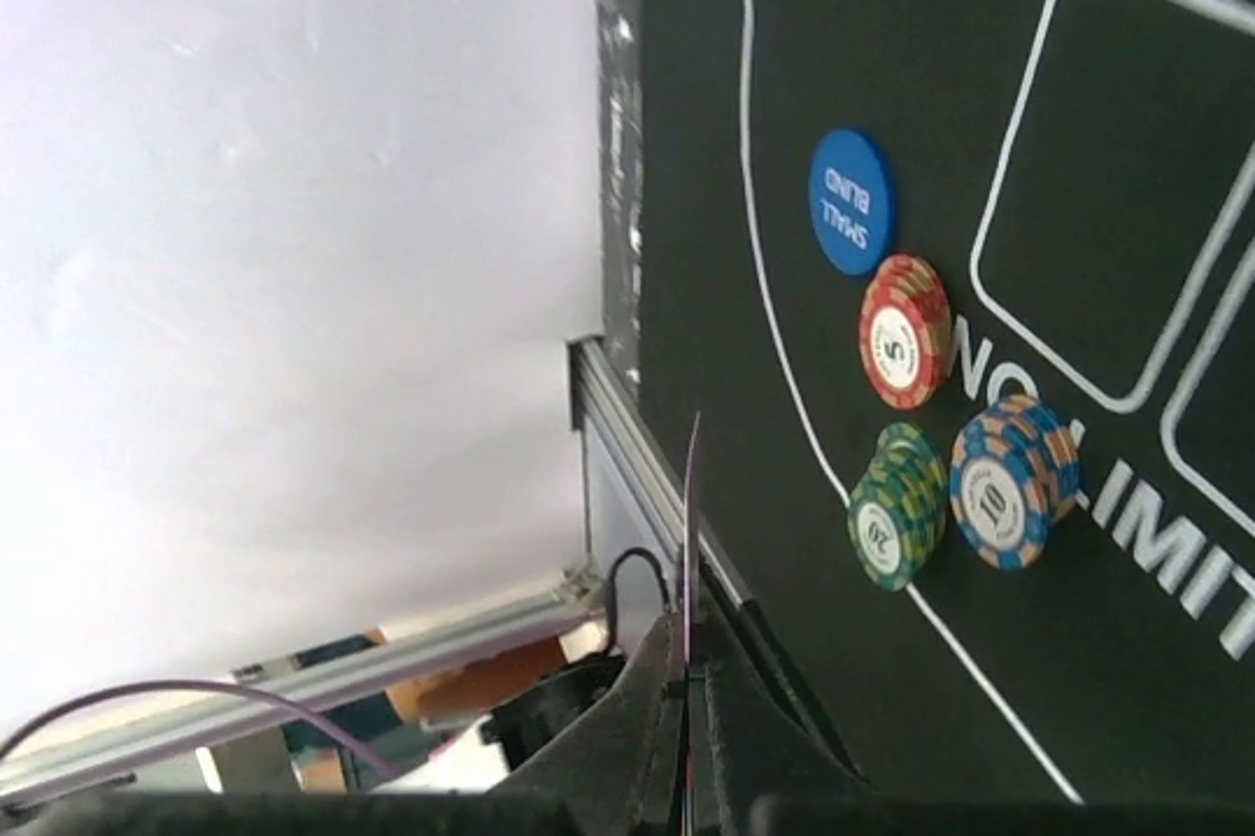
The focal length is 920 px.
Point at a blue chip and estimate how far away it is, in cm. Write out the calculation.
Position in the image: (851, 194)
Opposite edges: (841, 129), (862, 274)
Size in pixels = sqrt((862 - 841)**2 + (274 - 129)**2) = 147 px
Actual size ~ 4.9 cm
Depth = focal length * actual size / size in pixels = 920 * 4.9 / 147 = 30.7 cm
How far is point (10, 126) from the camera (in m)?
0.467
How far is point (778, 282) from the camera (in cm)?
38.7
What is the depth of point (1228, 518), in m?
0.214
